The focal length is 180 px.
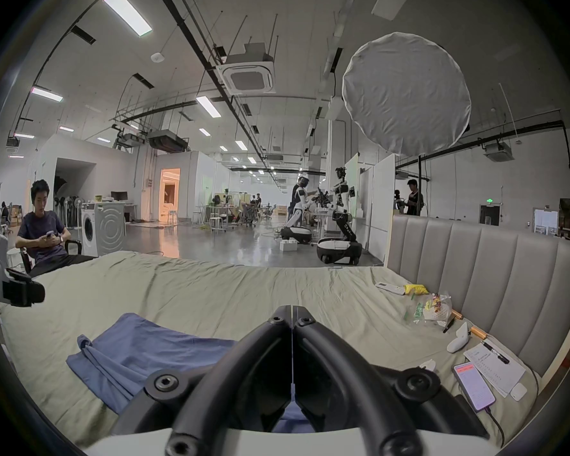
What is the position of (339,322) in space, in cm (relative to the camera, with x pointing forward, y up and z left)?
(51.7, -30.5, -17.3)

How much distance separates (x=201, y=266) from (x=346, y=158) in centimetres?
603.2

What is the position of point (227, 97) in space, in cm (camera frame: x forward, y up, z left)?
(377.8, 336.3, 152.7)

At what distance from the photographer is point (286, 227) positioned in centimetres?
424.9

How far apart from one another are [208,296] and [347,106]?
137.3 centimetres

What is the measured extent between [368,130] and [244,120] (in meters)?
6.928

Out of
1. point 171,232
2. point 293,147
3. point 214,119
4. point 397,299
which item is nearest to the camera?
point 397,299

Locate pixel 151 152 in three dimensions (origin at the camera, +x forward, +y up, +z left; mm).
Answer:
(5943, 3165, 5662)

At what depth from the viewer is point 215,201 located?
6150 millimetres

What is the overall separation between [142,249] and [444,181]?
10401mm

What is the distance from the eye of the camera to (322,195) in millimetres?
2714

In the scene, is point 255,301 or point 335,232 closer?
point 255,301

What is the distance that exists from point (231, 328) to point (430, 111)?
1.431 metres

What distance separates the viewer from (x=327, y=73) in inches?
129.92

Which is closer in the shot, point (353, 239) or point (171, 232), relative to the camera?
point (353, 239)

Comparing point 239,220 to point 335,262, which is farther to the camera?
point 239,220

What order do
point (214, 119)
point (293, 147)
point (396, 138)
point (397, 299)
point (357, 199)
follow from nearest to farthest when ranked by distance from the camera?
point (397, 299)
point (396, 138)
point (357, 199)
point (214, 119)
point (293, 147)

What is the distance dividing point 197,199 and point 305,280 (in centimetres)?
705.6

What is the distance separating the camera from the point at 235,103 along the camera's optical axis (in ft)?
15.691

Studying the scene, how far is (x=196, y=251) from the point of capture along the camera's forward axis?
3.254 meters

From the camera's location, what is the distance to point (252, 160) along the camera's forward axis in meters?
7.621

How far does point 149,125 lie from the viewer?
5.134m

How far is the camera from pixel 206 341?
15.26 inches
